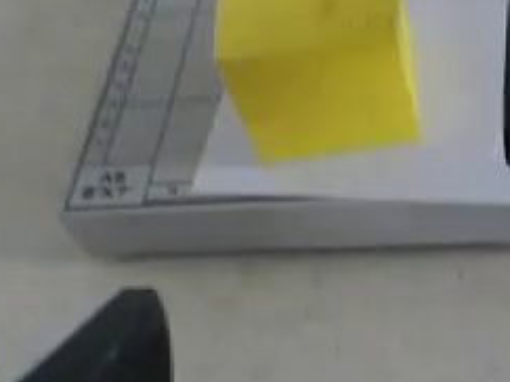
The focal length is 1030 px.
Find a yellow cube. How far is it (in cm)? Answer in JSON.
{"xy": [313, 49], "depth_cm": 33.3}
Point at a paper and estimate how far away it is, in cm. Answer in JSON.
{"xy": [454, 168], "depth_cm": 36.4}
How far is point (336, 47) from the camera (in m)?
0.333
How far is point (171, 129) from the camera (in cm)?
40.0
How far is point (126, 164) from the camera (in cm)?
39.2
